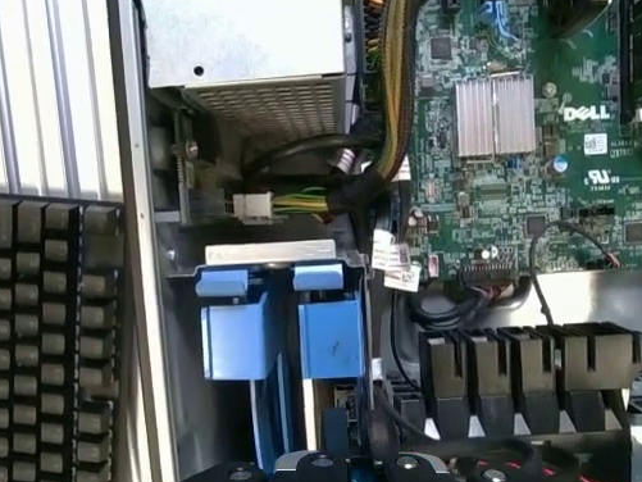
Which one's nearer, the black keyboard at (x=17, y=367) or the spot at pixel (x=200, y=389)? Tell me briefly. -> Looks like the spot at pixel (x=200, y=389).
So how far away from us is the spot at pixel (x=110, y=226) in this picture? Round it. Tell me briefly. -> Estimated at 31 cm.
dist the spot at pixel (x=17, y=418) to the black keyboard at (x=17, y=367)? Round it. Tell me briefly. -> About 3 cm apart.
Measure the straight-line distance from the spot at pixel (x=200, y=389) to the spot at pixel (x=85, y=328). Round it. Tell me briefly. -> Close to 15 cm.
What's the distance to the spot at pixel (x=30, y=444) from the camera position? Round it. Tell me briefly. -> 31 cm.
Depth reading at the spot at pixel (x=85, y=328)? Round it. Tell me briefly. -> Approximately 31 cm.
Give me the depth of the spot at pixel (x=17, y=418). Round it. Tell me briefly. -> 31 cm from the camera.
